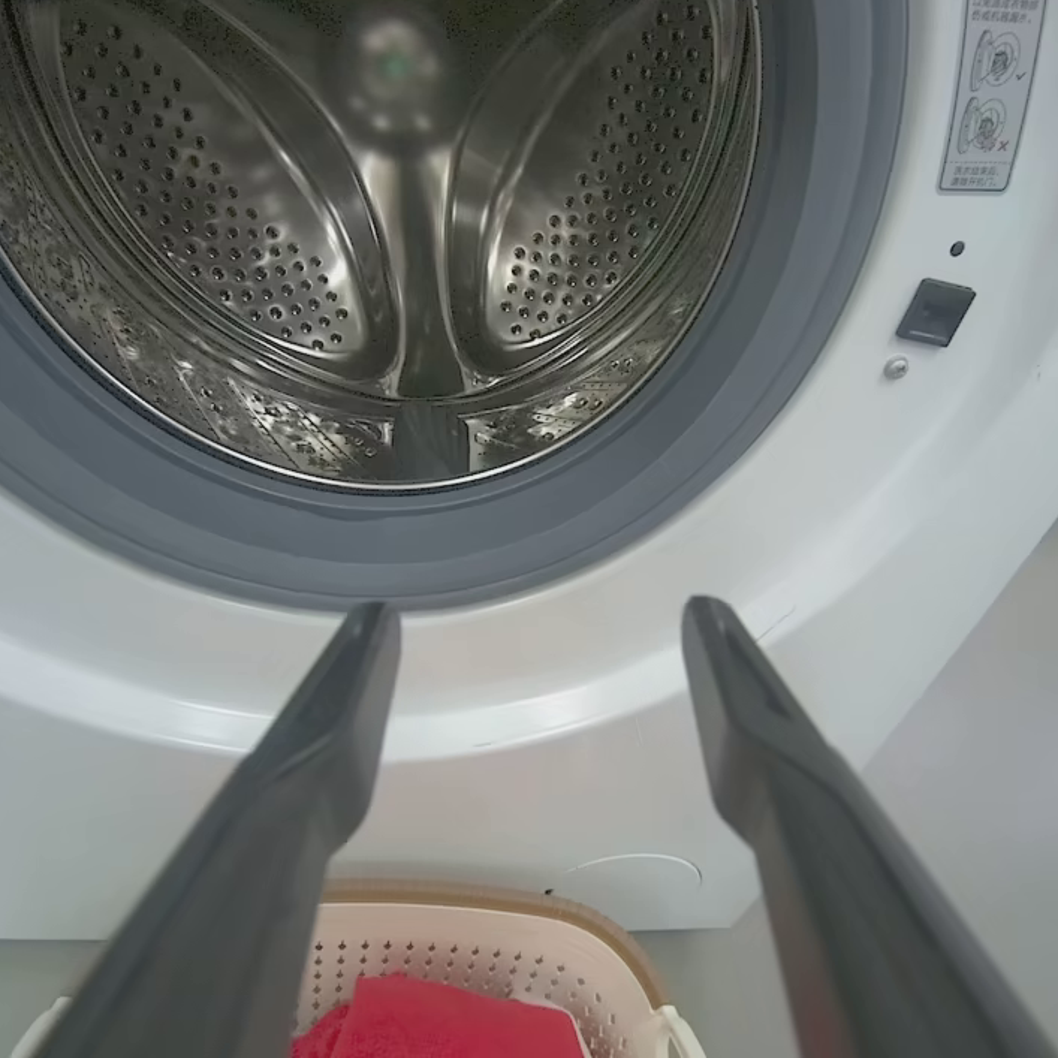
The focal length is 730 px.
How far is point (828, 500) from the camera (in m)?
0.297
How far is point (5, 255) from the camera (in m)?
0.259
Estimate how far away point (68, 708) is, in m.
0.296
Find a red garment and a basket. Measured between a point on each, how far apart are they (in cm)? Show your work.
Red garment: at (409, 1018), depth ≈ 33.7 cm
Basket: at (502, 943), depth ≈ 37.4 cm
Offset in the image plane ≈ 4.4 cm
Depth offset = 37.4 − 33.7 = 3.7 cm
Distance = √(offset in the image plane² + depth offset²) = √(4.4² + 3.7²) = 5.7 cm
